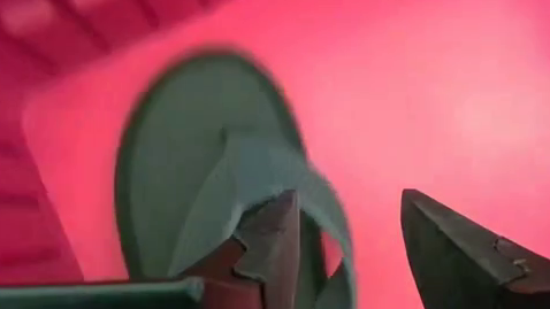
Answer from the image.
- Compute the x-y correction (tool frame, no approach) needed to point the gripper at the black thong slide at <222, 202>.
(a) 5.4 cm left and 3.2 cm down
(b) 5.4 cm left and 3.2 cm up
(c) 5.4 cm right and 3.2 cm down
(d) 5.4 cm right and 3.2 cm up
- a
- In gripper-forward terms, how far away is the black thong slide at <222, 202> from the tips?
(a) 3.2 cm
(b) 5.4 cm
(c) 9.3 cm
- b
